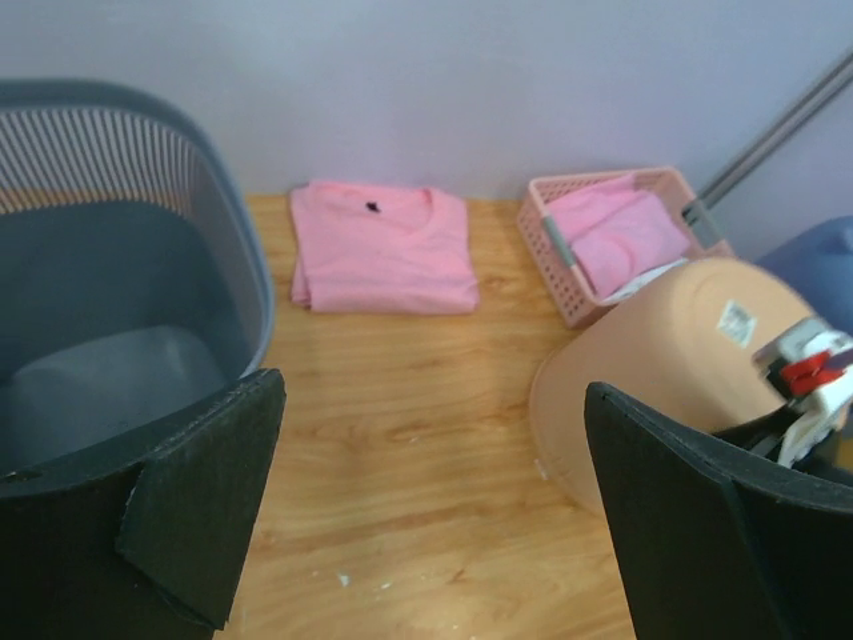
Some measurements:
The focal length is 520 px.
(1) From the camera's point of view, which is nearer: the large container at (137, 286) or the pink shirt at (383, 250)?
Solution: The large container.
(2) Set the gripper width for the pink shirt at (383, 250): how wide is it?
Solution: 22.3 centimeters.
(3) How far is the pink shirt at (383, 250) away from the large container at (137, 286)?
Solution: 28.9 centimeters.
